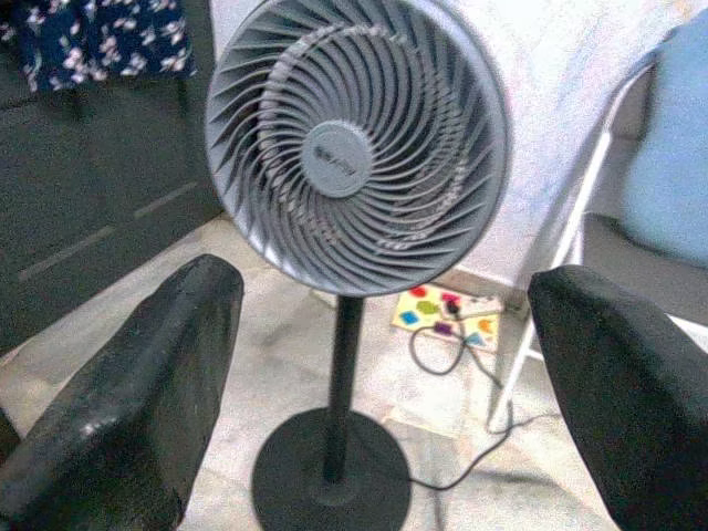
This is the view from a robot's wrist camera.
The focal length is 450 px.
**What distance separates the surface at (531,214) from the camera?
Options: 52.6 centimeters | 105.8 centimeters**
105.8 centimeters

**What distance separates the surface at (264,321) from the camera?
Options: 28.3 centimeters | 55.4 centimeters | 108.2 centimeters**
108.2 centimeters

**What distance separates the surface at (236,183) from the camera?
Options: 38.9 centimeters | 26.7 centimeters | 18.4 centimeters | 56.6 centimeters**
38.9 centimeters

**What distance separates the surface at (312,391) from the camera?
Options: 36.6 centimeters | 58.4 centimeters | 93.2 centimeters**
93.2 centimeters

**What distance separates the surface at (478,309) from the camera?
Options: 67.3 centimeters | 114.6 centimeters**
114.6 centimeters

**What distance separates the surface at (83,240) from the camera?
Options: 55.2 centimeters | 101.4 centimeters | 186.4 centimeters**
101.4 centimeters

